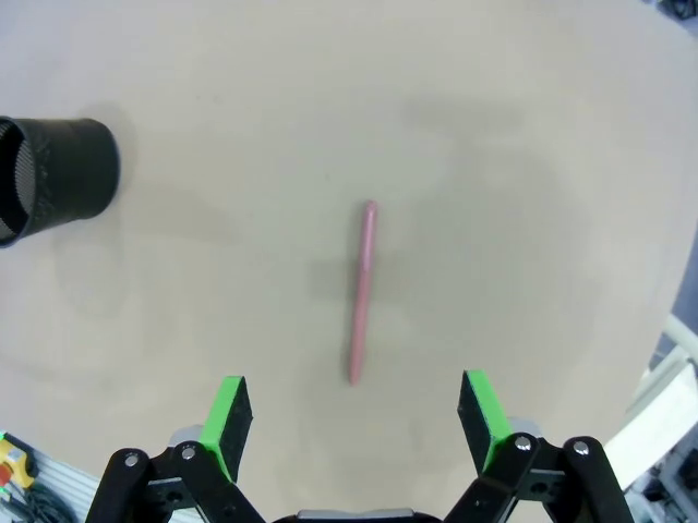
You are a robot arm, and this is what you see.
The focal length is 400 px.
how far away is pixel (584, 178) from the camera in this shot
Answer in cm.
25.5 centimeters or so.
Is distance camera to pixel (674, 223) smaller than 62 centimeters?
Yep
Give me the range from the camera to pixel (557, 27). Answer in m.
I'd estimate 0.224 meters.
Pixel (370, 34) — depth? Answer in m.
The depth is 0.233 meters.
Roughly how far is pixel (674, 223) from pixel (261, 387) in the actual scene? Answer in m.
Roughly 0.384 meters in a straight line.
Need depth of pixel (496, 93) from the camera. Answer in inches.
Maybe 9.5 inches.
